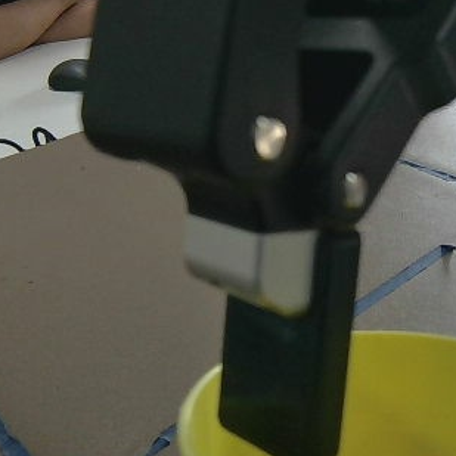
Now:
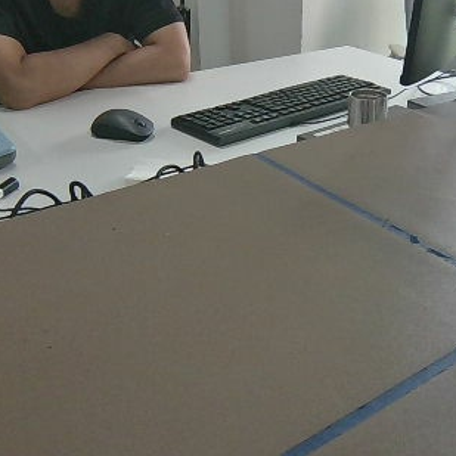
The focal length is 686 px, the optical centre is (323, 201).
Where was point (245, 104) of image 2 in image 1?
hidden
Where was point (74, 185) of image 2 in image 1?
[37, 131]
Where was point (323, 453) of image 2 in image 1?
hidden
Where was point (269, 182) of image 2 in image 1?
hidden
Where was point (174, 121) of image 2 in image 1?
hidden
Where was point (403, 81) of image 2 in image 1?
hidden
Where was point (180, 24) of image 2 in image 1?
out of view
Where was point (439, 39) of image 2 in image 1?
out of view
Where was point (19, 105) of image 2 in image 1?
out of view
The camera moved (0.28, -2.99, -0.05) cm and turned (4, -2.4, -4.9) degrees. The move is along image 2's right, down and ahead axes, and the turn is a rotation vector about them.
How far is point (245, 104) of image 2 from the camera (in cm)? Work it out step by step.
Match in image 1: hidden, so can't triangulate
Depth by eye: about 125.3 cm
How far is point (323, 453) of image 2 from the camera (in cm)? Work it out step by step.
Match in image 1: hidden, so can't triangulate
Depth by eye: about 40.5 cm
